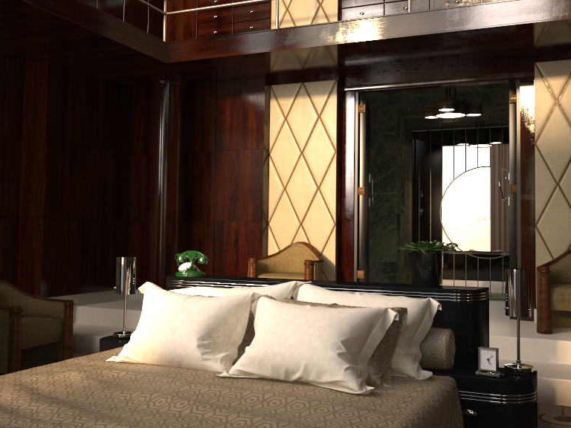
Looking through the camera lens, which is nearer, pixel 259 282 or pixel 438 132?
pixel 259 282

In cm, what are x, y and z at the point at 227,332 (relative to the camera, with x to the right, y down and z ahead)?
(-21, 43, 242)

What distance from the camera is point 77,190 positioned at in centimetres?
536

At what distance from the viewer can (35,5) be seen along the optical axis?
3.84m

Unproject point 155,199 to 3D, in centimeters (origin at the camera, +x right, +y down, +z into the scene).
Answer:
(-107, -12, 542)

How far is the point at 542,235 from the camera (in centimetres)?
468

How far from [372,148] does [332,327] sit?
4828mm

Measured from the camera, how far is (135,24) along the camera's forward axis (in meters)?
5.75

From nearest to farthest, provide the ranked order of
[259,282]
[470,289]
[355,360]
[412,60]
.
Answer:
[355,360], [470,289], [259,282], [412,60]

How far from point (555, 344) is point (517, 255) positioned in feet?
3.48

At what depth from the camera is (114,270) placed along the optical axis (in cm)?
580

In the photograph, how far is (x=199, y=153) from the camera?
5.71 m

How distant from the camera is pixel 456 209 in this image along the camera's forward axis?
6799 millimetres

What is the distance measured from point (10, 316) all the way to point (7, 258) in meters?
0.72

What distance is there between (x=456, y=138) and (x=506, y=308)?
4527mm

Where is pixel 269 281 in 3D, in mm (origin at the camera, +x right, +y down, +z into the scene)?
(-74, 314, 3057)

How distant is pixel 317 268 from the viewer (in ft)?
16.0

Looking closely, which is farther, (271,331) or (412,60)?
(412,60)

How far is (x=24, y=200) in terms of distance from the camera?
200 inches

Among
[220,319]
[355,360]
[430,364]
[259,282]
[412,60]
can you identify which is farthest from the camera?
[412,60]

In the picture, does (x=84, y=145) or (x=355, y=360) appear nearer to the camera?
(x=355, y=360)

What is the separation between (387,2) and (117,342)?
139 inches

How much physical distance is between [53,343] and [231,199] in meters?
1.84
